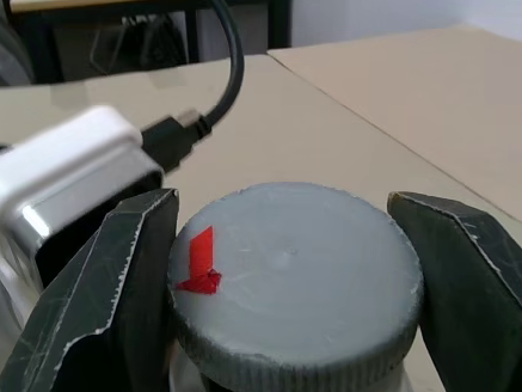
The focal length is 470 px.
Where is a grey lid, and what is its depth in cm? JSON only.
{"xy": [290, 283], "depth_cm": 7.9}
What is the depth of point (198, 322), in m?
0.07
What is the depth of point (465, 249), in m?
0.07
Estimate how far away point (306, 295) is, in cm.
7.8
